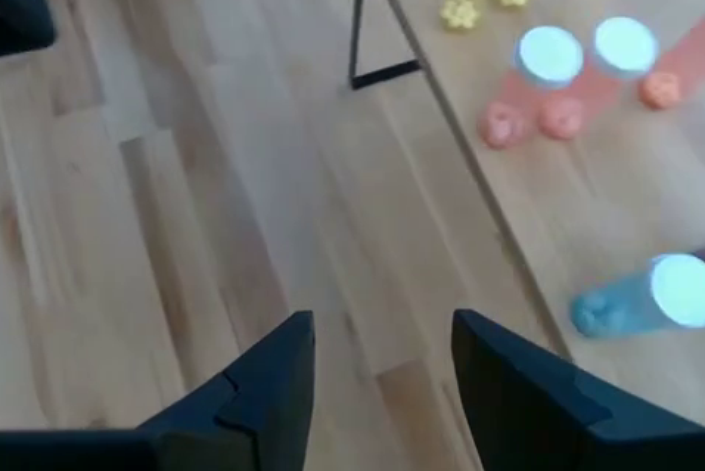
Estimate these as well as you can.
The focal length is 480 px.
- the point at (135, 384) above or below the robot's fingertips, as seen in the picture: below
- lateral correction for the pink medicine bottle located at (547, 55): right
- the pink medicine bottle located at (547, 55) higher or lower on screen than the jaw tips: higher
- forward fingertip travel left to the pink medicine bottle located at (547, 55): 11.0 cm
